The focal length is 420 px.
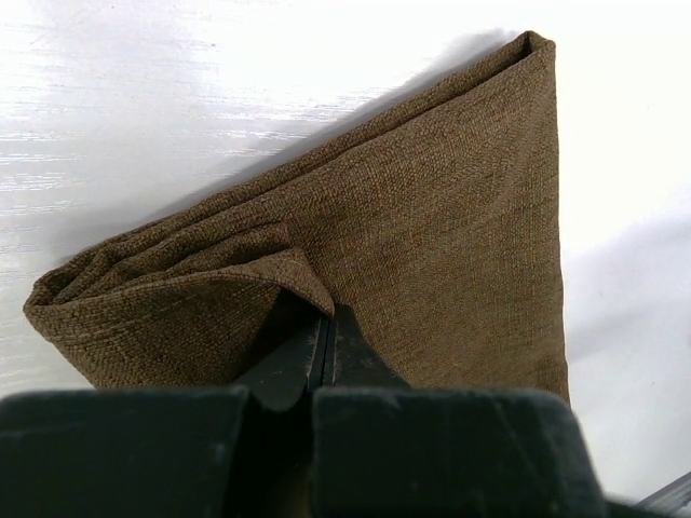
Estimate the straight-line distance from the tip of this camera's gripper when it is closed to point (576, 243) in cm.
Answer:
13.8

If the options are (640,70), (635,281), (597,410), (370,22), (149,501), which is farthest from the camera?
(597,410)

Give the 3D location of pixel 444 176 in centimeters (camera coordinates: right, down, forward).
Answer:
(3.2, -3.0, 14.2)

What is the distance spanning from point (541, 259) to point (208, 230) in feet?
0.473

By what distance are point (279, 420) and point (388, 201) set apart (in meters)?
0.102

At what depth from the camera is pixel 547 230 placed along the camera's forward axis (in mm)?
181

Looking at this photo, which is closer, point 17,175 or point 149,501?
point 149,501

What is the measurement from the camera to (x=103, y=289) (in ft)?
0.359

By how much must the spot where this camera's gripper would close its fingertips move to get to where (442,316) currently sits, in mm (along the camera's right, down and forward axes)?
(46, 6, 31)

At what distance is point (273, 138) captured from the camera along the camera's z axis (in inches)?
4.74

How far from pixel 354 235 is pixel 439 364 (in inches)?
3.57

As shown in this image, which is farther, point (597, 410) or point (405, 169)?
point (597, 410)

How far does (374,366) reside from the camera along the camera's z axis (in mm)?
89

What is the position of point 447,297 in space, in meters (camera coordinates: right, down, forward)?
(0.041, 0.013, 0.175)

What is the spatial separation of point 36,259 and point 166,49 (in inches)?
2.45

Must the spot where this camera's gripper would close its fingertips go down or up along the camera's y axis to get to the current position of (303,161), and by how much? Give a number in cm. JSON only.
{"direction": "up", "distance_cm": 4.7}

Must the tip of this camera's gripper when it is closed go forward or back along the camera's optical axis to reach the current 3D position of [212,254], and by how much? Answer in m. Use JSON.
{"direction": "back", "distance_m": 0.034}

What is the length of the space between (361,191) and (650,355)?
315 millimetres

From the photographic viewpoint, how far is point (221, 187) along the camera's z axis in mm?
120

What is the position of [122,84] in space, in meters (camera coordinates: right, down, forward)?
(-0.053, -0.043, 0.099)

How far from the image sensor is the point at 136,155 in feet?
0.349

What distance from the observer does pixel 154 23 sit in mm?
96

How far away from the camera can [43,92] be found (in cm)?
9.3

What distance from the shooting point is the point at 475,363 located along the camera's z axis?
0.211m

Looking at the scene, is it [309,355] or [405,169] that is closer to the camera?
[309,355]

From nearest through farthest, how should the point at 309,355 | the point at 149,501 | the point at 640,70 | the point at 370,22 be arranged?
the point at 149,501, the point at 309,355, the point at 370,22, the point at 640,70

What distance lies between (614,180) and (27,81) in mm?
228
